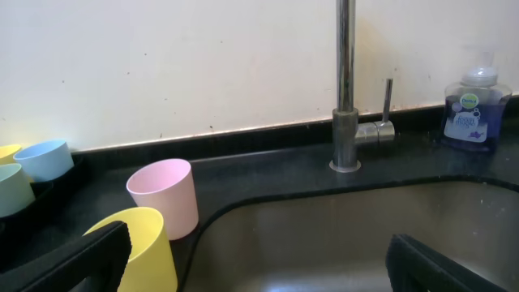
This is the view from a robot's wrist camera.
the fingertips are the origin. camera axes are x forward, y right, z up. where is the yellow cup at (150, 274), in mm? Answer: (127, -92, -72)
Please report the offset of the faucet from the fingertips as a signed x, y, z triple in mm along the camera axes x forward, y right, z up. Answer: (297, 142, 56)
